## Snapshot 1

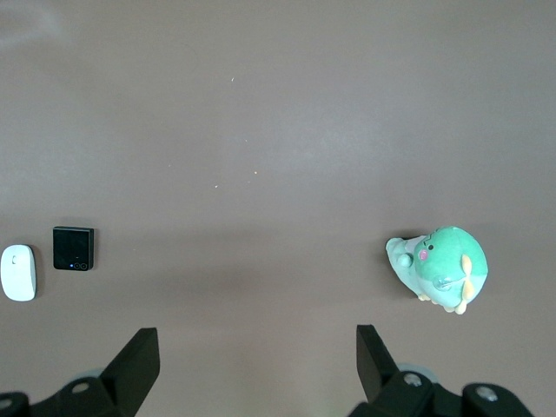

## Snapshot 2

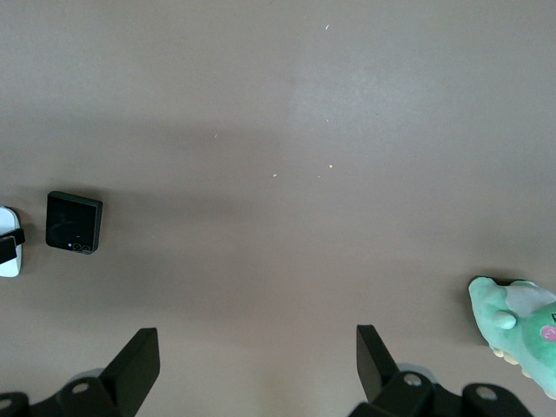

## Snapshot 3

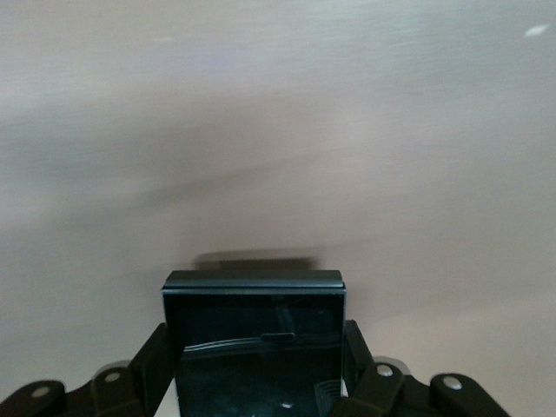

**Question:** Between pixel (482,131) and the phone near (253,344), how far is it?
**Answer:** 13.2 cm

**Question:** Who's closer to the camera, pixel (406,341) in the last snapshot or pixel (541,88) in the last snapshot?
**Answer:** pixel (541,88) in the last snapshot

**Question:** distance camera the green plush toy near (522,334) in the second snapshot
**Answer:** 42.4 cm

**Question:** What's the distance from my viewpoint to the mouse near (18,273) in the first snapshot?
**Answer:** 64.7 cm

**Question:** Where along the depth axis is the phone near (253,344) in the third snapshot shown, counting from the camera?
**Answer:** 12.8 cm

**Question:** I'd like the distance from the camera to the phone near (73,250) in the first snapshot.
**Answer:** 64.6 cm

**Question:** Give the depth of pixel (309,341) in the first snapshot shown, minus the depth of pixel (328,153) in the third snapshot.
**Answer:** 53.9 cm

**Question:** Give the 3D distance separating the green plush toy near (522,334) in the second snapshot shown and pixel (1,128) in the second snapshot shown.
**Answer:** 75.0 cm

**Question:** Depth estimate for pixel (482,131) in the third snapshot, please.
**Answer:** 14.6 cm

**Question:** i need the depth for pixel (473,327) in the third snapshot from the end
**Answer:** 67.9 cm

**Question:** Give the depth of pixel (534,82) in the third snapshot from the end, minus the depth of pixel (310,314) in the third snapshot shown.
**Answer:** 50.6 cm

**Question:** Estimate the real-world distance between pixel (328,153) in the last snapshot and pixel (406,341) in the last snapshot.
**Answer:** 11.4 cm

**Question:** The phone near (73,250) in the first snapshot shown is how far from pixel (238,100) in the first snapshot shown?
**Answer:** 42.9 cm

